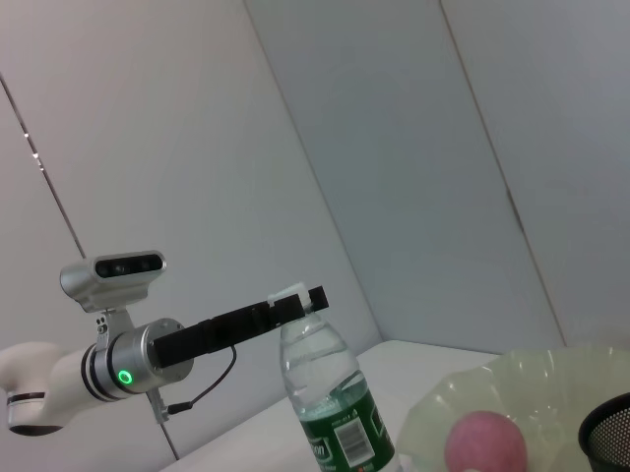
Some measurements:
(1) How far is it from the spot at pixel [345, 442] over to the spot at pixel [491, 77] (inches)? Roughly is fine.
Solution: 15 inches
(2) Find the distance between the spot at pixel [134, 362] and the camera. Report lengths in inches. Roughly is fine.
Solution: 19 inches
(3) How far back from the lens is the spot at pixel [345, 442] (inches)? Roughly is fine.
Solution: 18 inches
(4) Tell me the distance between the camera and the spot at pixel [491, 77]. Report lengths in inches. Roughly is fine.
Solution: 23 inches
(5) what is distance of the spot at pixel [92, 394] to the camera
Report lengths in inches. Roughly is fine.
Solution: 20 inches
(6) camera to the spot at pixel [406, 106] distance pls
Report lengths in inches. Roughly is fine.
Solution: 28 inches
